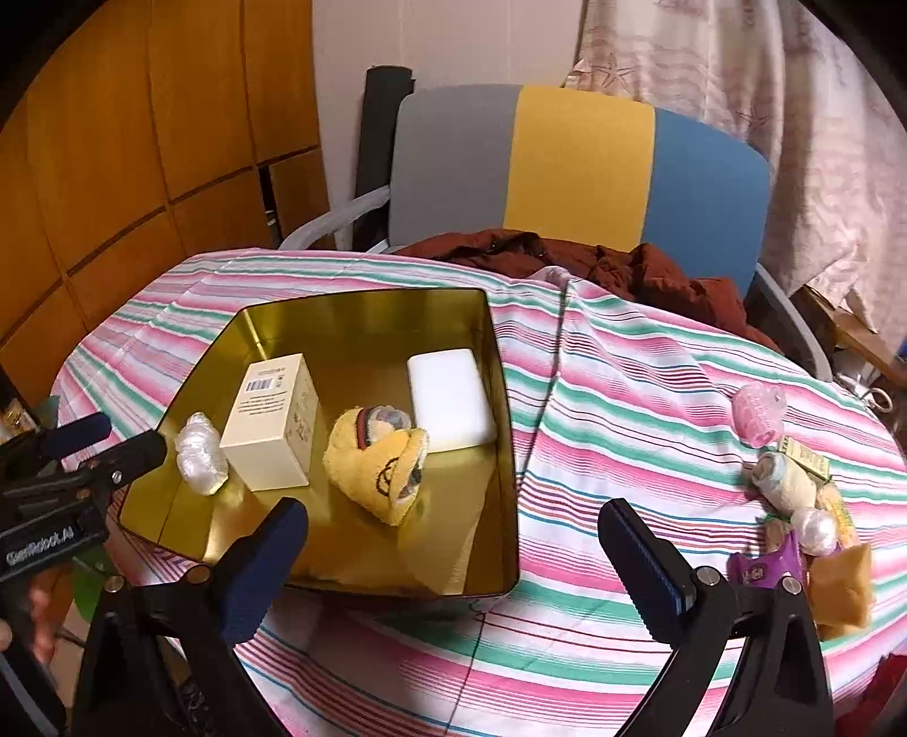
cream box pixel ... (272, 426)
